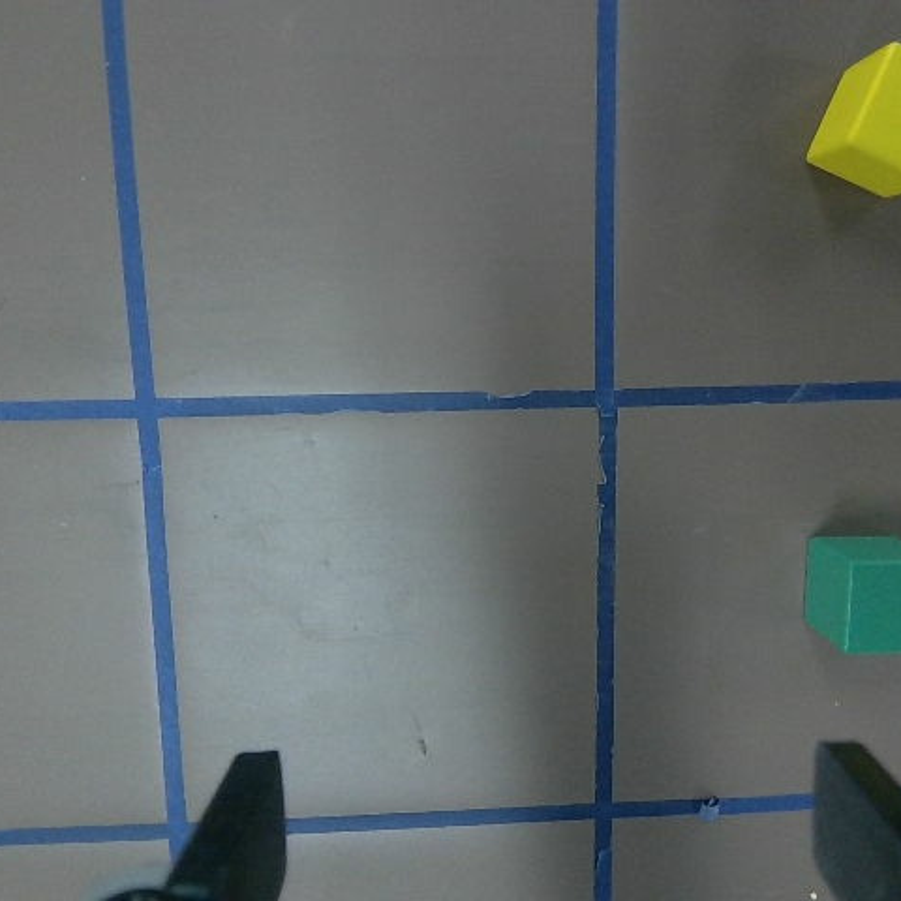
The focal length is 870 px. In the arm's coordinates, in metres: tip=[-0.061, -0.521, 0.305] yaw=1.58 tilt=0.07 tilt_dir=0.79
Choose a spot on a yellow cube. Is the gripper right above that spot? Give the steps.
Yellow cube: pixel (896, 122)
Spot straight below the gripper: (468, 469)
Error right in the image: about 0.198 m
Error up in the image: about 0.169 m
Image right, in the arm's axes = (cos(yaw), sin(yaw)) = (cos(1.58), sin(1.58)) = (-0.009, 1.000)
Image up, in the arm's axes = (-sin(yaw), cos(yaw)) = (-1.000, -0.009)
Move = error right * image right + error up * image up = 0.198 * (-0.009, 1.000) + 0.169 * (-1.000, -0.009) = (-0.171, 0.196) m
Goal = tip + move = (-0.061, -0.521) + (-0.171, 0.196) = (-0.232, -0.325) m
Distance to move = sqrt((-0.171)^2 + 0.196^2) = 0.260 m
Lined up (within 0.02 m)? 0.260 >= 0.02, so no
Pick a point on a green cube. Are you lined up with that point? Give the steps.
Green cube: pixel (873, 594)
Spot straight below the gripper: (468, 469)
Error right in the image: about 0.202 m
Error up in the image: about -0.058 m
Image right, in the arm's axes = (cos(yaw), sin(yaw)) = (cos(1.58), sin(1.58)) = (-0.009, 1.000)
Image up, in the arm's axes = (-sin(yaw), cos(yaw)) = (-1.000, -0.009)
Move = error right * image right + error up * image up = 0.202 * (-0.009, 1.000) + (-0.058) * (-1.000, -0.009) = (0.056, 0.203) m
Goal = tip + move = (-0.061, -0.521) + (0.056, 0.203) = (-0.005, -0.318) m
Distance to move = sqrt(0.056^2 + 0.203^2) = 0.211 m
Lined up (within 0.02 m)? 0.211 >= 0.02, so no
